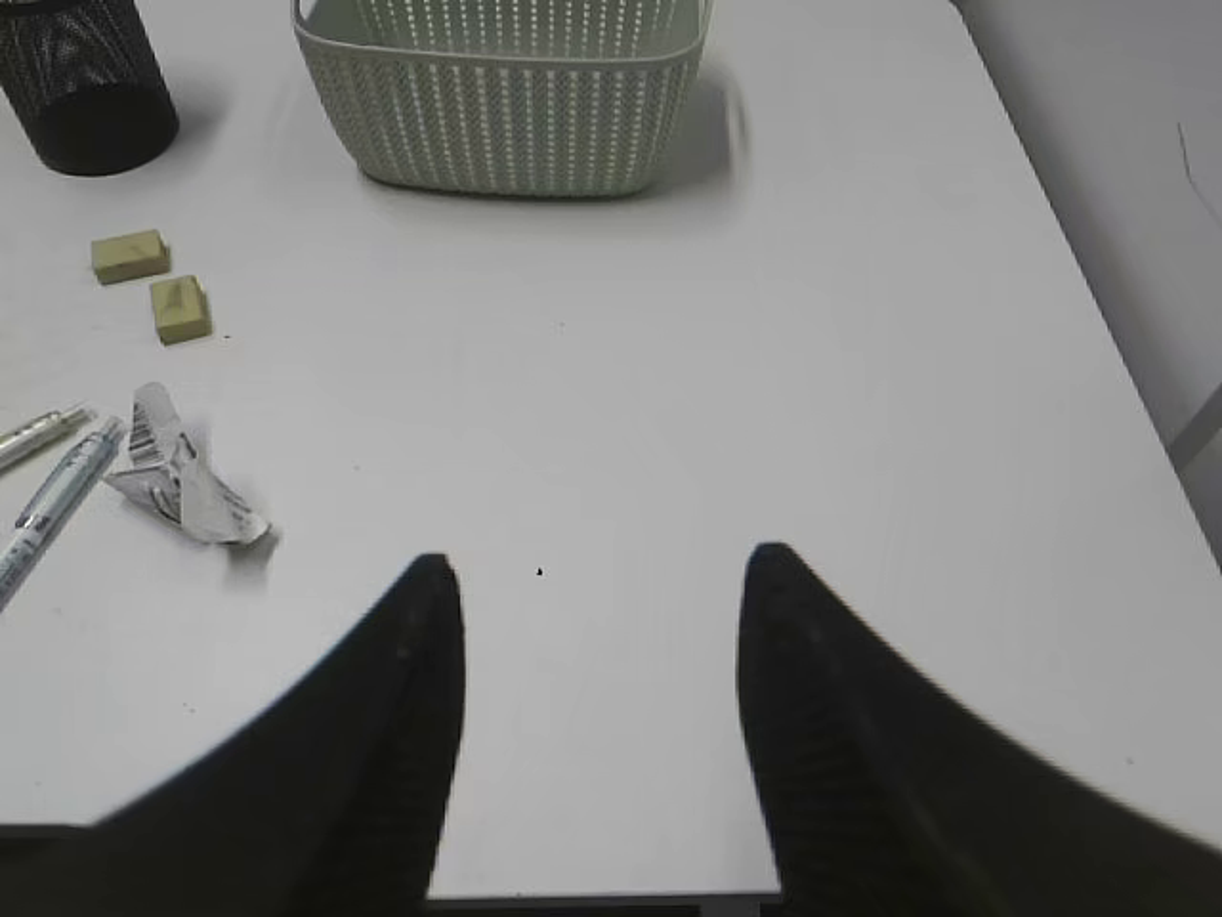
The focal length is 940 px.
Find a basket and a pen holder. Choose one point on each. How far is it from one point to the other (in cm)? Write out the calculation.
Basket: at (506, 106), depth ≈ 45.4 cm
Pen holder: at (79, 86), depth ≈ 47.7 cm
Gap in the image plane ≈ 21.9 cm
Depth gap = 47.7 - 45.4 = 2.3 cm
Total distance = √(gap in the image plane² + depth gap²) = √(21.9² + 2.3²) = 22.0 cm
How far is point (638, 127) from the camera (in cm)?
46.9
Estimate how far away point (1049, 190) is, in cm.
55.4
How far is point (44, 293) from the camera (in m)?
0.46
